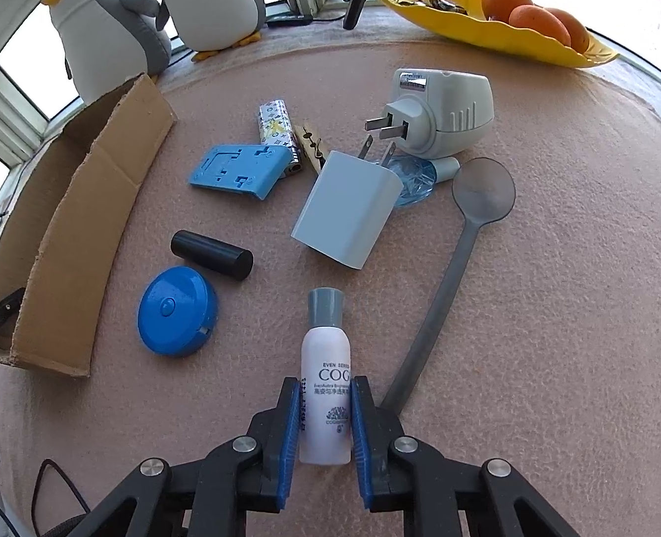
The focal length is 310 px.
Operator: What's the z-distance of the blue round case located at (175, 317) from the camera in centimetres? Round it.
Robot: 14 centimeters.
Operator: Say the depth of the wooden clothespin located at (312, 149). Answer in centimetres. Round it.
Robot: 18 centimeters.
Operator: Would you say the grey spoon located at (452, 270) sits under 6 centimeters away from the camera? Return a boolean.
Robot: False
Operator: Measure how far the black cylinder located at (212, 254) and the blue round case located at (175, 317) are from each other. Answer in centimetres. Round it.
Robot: 4 centimeters.
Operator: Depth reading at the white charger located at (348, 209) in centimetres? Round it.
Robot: 13 centimeters.
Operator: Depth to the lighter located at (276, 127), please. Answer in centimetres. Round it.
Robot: 20 centimeters.
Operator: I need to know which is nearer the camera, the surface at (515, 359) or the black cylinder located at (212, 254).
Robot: The surface at (515, 359).
